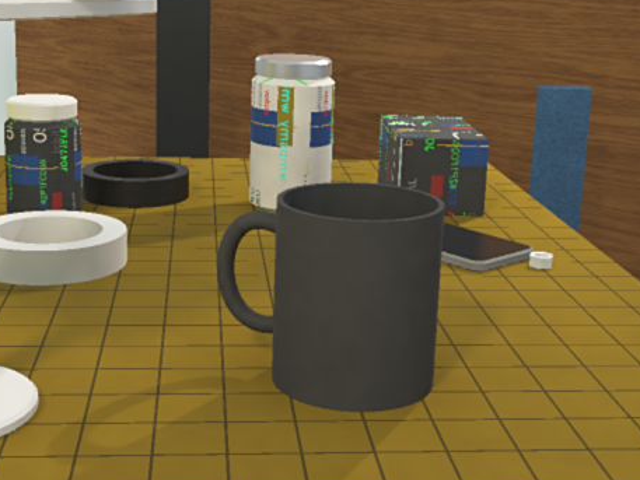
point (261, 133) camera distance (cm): 91.4
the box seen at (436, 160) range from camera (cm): 93.4
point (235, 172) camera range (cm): 108.8
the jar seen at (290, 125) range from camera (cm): 90.2
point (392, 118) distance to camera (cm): 102.7
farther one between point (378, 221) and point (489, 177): point (489, 177)
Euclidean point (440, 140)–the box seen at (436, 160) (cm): 1.7
